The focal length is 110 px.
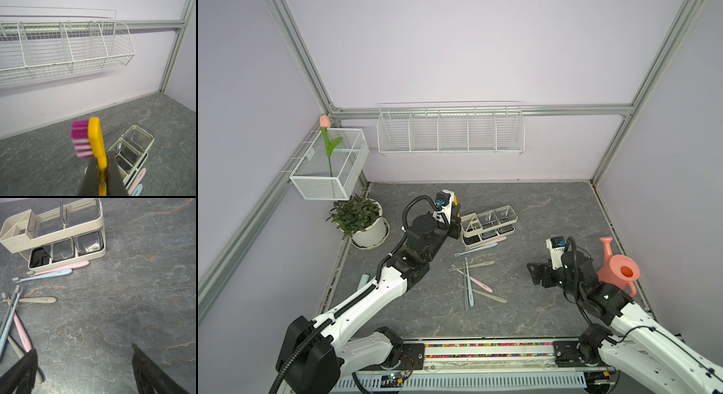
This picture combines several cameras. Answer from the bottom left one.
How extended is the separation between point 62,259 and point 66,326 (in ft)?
0.555

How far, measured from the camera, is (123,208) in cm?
35.8

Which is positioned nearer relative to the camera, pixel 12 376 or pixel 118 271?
pixel 12 376

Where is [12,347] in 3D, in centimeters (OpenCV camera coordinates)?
(-20.6, 11.4, 24.0)

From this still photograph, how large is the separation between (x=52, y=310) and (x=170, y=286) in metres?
0.264

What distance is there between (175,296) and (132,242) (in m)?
0.159

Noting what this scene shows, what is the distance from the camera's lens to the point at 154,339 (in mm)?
216

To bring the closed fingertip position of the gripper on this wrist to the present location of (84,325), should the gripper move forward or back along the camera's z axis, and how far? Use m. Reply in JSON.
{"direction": "forward", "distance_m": 0.143}

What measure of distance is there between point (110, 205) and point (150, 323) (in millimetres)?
370

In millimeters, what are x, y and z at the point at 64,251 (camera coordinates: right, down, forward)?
(-96, -118, 299)

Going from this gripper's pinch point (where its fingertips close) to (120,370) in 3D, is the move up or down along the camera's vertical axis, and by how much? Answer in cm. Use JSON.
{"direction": "down", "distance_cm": 7.4}

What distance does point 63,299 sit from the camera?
26.8 cm

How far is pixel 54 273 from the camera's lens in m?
0.291

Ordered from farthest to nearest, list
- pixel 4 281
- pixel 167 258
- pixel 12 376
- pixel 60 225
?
pixel 4 281 → pixel 167 258 → pixel 60 225 → pixel 12 376

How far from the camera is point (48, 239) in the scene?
224 millimetres

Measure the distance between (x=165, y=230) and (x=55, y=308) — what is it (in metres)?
0.337

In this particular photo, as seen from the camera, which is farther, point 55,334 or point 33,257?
point 33,257

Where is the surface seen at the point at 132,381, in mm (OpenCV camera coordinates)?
(56, 134, 196)

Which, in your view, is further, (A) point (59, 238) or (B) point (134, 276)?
(B) point (134, 276)

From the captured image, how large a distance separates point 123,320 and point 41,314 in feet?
0.640

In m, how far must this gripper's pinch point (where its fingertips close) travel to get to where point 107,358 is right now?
0.134

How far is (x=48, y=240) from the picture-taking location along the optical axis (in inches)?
8.90

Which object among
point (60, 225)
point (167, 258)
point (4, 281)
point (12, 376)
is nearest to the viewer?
point (12, 376)

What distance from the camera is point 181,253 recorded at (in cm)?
27.3

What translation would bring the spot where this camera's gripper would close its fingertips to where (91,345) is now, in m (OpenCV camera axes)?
(-0.002, 0.043, 0.127)

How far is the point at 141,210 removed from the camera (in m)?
0.342

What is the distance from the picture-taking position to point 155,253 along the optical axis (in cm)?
28.2
